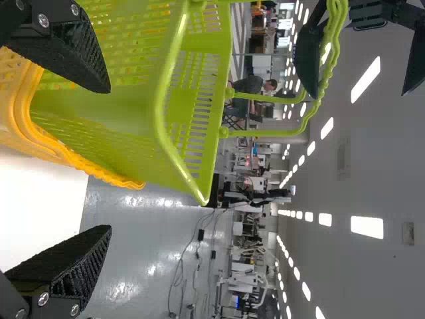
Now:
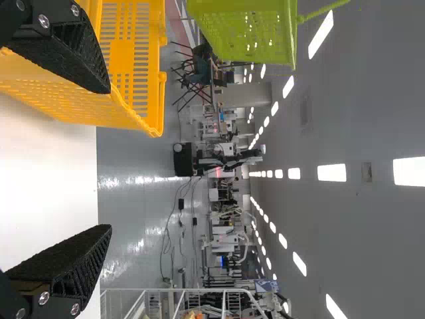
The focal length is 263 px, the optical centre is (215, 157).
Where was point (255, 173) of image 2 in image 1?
[285, 212]
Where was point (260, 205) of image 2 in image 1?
[286, 246]
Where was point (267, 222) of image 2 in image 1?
[292, 266]
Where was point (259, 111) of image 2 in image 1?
[295, 149]
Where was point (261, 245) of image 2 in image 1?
[283, 291]
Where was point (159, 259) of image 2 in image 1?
[168, 291]
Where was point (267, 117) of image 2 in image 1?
[303, 156]
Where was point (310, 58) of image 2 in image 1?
[352, 102]
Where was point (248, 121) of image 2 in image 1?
[283, 158]
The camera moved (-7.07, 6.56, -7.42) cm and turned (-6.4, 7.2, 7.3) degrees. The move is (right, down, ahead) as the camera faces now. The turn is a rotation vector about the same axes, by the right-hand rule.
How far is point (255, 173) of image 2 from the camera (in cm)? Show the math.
In image 1: (285, 212)
Lens distortion: small
With the camera's turn undone = (285, 212) rotated by (6.4, -7.2, -7.3) degrees = (254, 174)
Parallax in x = 254 − 255 = -1 px, too small to triangulate
Depth by eye ≈ 862.1 cm
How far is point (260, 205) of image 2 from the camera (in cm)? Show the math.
In image 1: (286, 246)
Lens distortion: small
With the camera's turn undone = (286, 246) rotated by (6.4, -7.2, -7.3) degrees = (258, 205)
Parallax in x = 258 − 260 = -2 px, too small to triangulate
Depth by eye ≈ 890.2 cm
